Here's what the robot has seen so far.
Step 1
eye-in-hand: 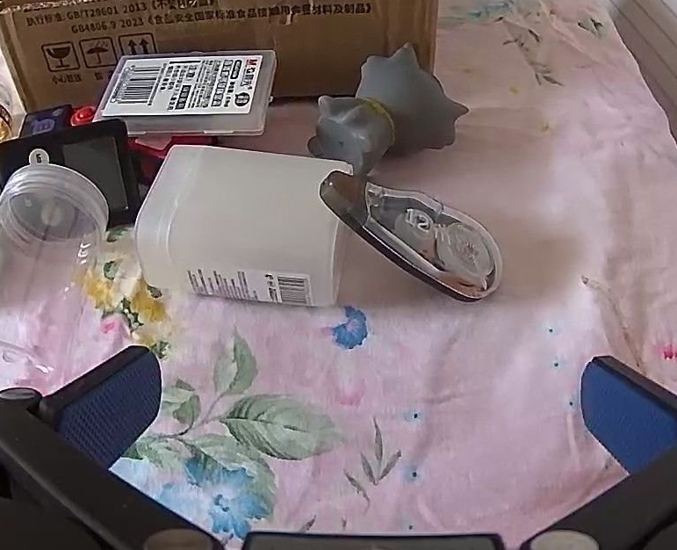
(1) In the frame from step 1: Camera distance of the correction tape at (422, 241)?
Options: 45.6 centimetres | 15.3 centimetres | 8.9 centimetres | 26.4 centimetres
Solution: 26.4 centimetres
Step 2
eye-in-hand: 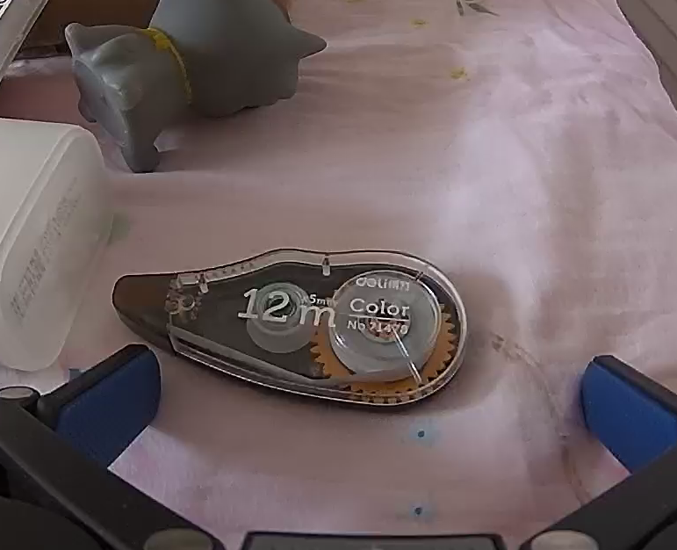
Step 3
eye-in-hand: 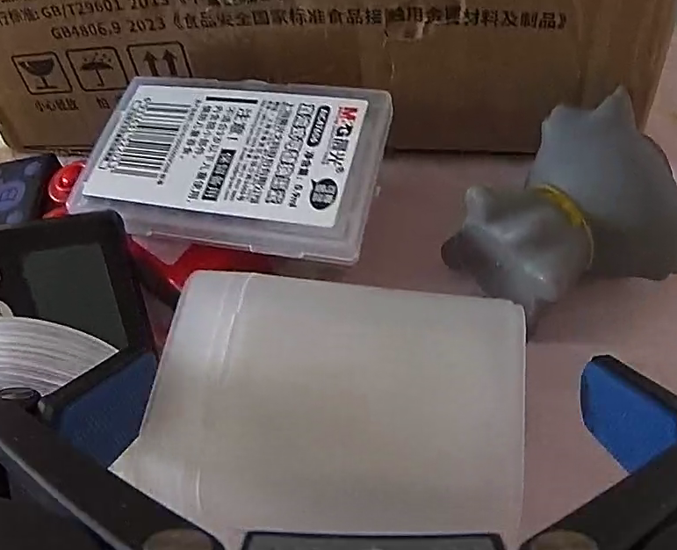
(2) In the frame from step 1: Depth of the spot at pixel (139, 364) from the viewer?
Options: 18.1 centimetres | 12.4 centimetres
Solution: 12.4 centimetres
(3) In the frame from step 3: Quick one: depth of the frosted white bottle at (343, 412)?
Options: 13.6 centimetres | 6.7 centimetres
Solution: 13.6 centimetres
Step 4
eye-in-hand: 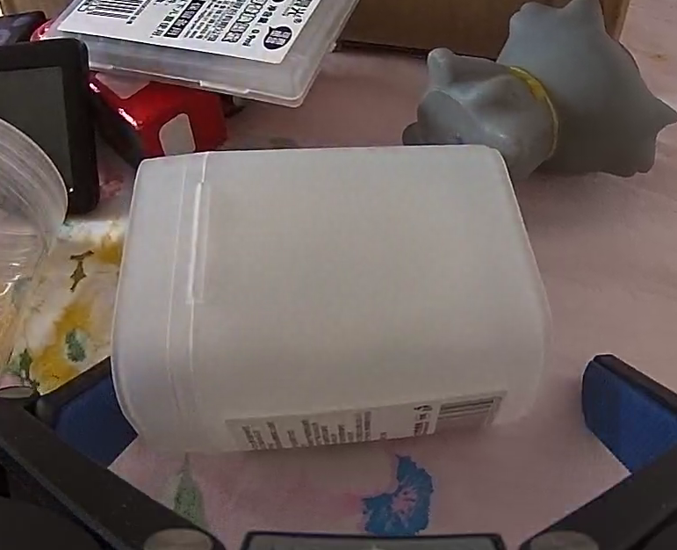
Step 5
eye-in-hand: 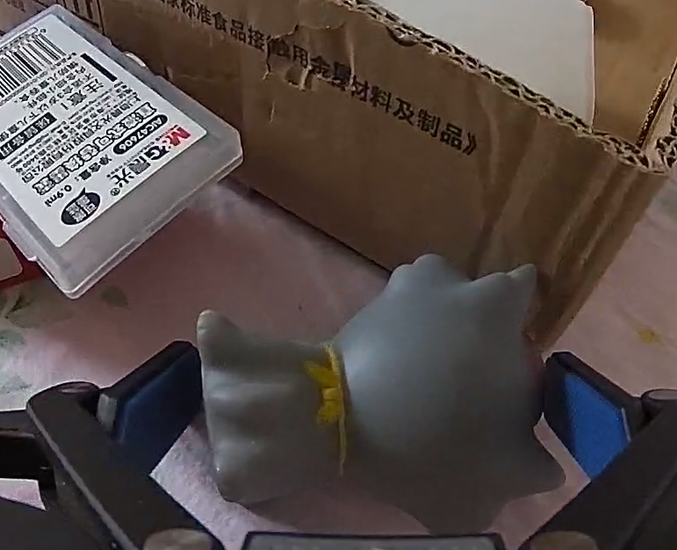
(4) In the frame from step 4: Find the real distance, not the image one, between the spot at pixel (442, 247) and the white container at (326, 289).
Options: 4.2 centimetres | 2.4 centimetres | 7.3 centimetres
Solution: 2.4 centimetres
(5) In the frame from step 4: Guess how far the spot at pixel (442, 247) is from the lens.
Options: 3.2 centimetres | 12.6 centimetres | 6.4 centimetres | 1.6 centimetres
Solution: 12.6 centimetres
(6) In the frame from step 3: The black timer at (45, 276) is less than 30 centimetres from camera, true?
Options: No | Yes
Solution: Yes
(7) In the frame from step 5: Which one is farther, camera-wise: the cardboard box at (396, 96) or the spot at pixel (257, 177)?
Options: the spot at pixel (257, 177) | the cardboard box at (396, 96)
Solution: the spot at pixel (257, 177)
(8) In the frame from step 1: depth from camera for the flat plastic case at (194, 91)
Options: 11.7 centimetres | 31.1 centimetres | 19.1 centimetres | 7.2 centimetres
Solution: 31.1 centimetres
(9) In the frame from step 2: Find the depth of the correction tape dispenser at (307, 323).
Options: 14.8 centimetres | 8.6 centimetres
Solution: 14.8 centimetres
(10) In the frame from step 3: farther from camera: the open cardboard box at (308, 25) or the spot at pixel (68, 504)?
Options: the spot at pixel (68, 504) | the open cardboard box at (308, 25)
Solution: the open cardboard box at (308, 25)
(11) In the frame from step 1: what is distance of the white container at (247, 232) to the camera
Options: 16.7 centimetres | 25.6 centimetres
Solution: 25.6 centimetres
